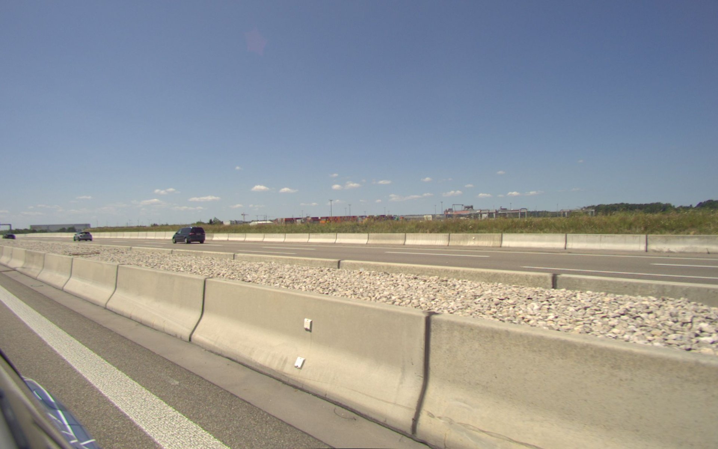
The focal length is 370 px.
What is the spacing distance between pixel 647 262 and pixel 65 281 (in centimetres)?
1875

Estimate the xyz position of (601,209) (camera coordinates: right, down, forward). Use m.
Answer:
(15.34, -0.80, 23.05)

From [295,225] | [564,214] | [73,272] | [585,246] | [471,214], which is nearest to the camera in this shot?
[73,272]

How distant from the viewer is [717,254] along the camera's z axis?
16139 mm

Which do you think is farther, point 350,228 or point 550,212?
point 350,228

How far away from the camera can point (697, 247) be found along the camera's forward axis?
16979 mm

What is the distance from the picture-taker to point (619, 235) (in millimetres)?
18974

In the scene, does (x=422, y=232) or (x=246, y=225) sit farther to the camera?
(x=246, y=225)

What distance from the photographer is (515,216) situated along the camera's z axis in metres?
25.7

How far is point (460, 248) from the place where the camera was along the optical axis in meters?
23.7

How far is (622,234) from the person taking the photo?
18.9 meters

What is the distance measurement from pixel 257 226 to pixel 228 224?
7684mm

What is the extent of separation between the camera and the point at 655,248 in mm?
17863

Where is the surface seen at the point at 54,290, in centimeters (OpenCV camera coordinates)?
(-767, 167, 956)

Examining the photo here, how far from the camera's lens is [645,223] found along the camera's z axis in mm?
20711

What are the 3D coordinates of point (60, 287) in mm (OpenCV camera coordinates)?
(-7596, 1625, 9654)

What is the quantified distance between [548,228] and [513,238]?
357cm

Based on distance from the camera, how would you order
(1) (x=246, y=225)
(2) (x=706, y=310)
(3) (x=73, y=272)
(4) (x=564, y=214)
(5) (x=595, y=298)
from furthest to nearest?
(1) (x=246, y=225)
(4) (x=564, y=214)
(3) (x=73, y=272)
(5) (x=595, y=298)
(2) (x=706, y=310)

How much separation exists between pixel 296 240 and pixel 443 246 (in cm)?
1540

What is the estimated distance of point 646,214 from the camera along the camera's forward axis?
21234 millimetres

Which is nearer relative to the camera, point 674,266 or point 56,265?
point 56,265

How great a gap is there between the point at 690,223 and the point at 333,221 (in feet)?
87.8

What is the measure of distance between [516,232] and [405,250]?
7875 millimetres
